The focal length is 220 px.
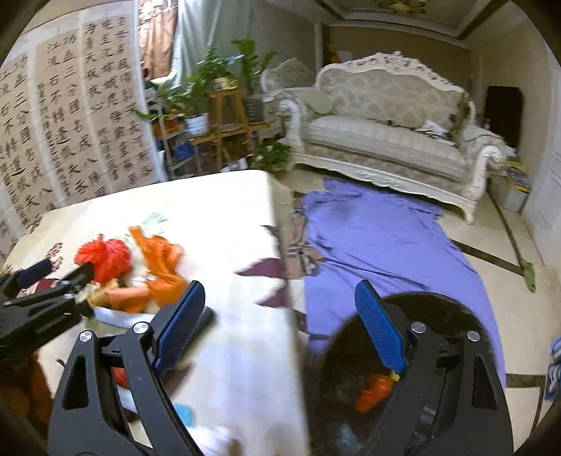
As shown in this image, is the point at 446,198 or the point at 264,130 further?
the point at 264,130

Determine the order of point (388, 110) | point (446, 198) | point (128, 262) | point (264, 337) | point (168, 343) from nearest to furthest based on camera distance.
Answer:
point (168, 343) → point (264, 337) → point (128, 262) → point (446, 198) → point (388, 110)

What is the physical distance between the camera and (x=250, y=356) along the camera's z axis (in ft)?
0.493

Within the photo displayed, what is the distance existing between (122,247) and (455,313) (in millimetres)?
461

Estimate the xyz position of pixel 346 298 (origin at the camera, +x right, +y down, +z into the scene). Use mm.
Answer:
(284, 310, 871)

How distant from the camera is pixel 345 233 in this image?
118.7 centimetres

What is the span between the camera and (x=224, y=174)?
16.34 inches

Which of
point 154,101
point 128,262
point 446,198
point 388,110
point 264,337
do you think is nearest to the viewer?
point 264,337

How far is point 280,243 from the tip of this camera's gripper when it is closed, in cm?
13.3

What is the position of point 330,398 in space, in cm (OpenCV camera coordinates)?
(7.9, 27.0, 25.4)

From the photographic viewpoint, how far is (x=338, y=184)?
5.334 ft

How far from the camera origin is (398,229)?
1.184m

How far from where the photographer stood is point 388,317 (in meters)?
0.077

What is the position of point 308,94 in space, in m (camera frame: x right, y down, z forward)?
(0.236, -1.140, 1.605)

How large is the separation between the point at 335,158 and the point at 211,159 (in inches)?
37.37

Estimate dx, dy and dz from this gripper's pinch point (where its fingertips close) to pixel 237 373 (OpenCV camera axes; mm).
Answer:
(-35, 78, 10)

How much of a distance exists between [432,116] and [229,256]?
2124mm

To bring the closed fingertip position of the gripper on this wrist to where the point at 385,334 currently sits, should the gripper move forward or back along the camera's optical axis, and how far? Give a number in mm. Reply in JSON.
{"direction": "back", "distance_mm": 56}

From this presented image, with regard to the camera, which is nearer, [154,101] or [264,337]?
[264,337]

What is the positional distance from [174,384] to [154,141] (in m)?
1.297

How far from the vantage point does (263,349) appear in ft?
0.510

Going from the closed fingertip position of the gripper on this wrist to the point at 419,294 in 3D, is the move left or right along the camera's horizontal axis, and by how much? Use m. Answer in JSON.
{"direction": "right", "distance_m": 0.195}

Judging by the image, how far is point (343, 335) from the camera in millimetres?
231

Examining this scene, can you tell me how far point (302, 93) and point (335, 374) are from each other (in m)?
1.847

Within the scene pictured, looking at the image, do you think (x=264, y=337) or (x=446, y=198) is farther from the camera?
(x=446, y=198)

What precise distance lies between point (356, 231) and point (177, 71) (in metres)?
1.608

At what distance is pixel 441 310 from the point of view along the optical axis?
23.8 centimetres
